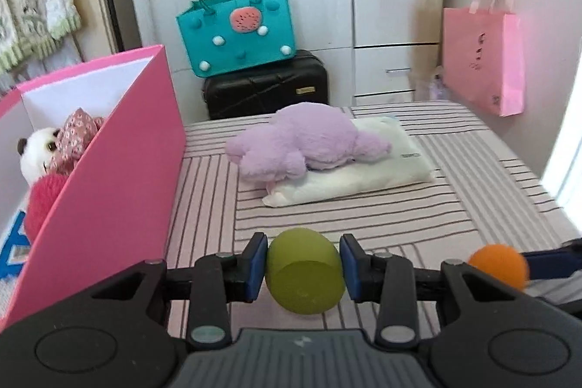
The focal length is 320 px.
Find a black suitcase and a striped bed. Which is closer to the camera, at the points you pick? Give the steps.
Black suitcase: pixel (267, 85), depth ≈ 83.8 cm
Striped bed: pixel (451, 202), depth ≈ 24.1 cm
Compare the depths: 24.1 < 83.8
Closer to the camera: striped bed
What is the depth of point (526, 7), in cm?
57.3
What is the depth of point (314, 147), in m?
0.236
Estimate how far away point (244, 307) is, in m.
0.181
